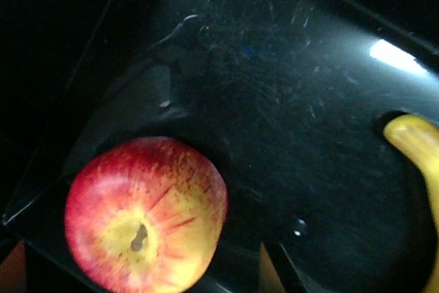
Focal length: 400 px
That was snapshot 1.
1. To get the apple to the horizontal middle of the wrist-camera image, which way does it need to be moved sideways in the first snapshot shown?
right
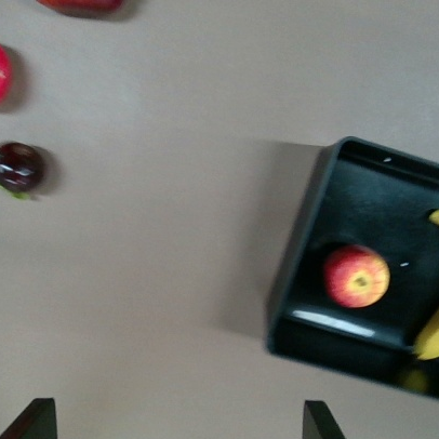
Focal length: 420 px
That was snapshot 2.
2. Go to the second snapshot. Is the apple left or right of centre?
right
